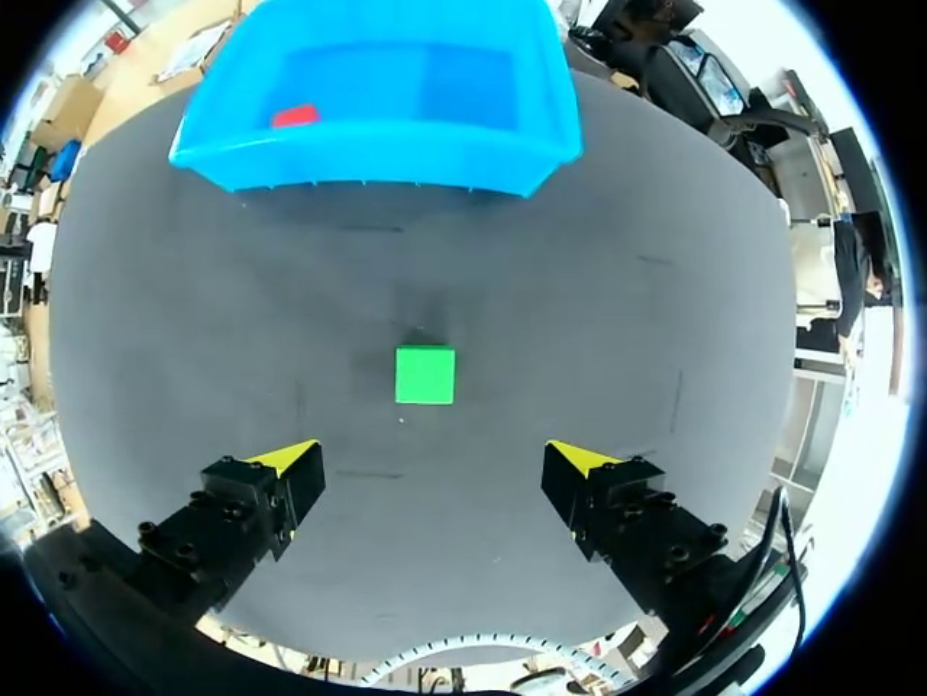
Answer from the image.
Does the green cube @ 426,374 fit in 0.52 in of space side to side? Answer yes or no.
No
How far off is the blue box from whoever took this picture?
About 5.2 in
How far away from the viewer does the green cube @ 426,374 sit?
About 6.1 in
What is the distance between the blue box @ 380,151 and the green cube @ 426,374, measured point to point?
About 4.6 in
